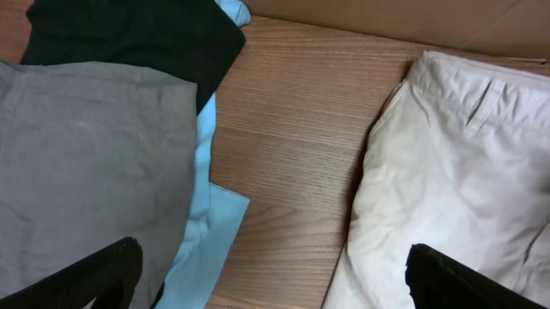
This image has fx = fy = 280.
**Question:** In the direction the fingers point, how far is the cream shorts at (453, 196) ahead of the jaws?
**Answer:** 22.6 centimeters

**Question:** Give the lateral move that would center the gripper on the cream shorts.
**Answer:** 22.7 centimeters right

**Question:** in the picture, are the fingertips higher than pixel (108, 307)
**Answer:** yes

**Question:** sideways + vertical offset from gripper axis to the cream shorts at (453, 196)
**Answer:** 22.7 centimeters right / 13.1 centimeters down

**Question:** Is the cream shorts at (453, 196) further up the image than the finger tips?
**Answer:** yes

